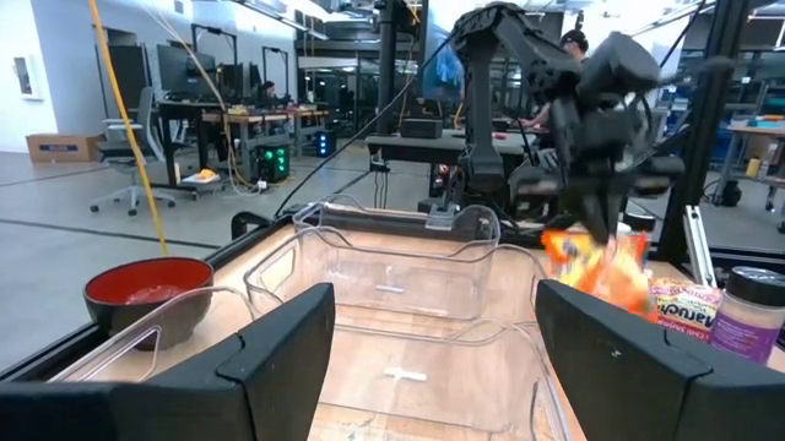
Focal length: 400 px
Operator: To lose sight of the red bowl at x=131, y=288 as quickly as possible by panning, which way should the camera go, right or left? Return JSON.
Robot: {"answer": "right"}
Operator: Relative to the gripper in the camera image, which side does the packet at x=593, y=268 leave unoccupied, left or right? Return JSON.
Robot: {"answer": "left"}
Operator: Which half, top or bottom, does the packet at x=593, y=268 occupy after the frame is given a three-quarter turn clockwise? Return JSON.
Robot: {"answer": "top"}
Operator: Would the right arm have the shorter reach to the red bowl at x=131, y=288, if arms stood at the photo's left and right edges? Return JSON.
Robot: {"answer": "no"}
